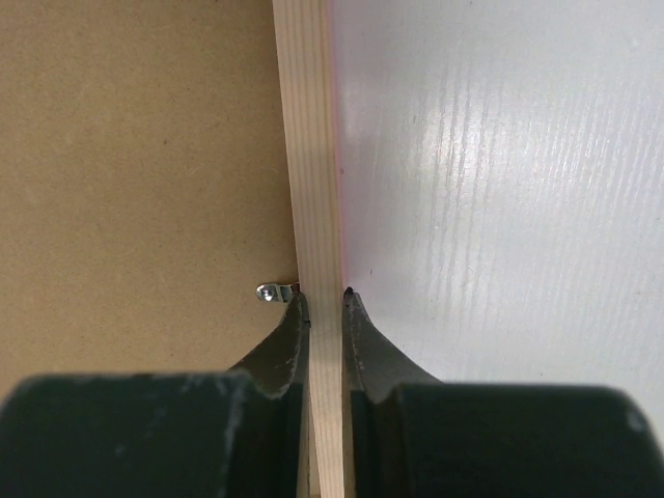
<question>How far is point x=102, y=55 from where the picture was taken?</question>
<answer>136 millimetres</answer>
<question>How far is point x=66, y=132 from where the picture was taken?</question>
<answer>145 millimetres</answer>
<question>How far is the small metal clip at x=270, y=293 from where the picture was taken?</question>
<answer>164 millimetres</answer>
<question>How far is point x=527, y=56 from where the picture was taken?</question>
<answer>128 millimetres</answer>
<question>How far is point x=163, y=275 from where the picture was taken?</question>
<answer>165 millimetres</answer>
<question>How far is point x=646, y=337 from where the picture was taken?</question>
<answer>159 millimetres</answer>
